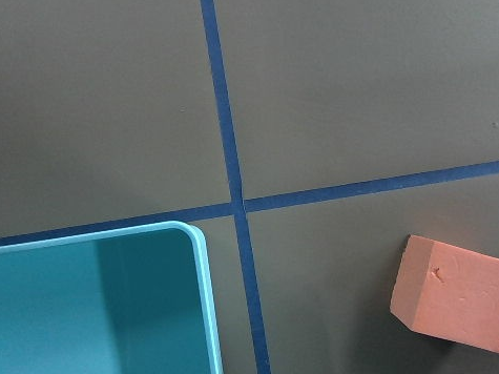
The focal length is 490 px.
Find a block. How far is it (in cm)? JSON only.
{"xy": [455, 293], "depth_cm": 31.8}
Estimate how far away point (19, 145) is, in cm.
36.3
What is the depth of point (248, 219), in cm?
37.1
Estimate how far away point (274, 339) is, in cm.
37.1
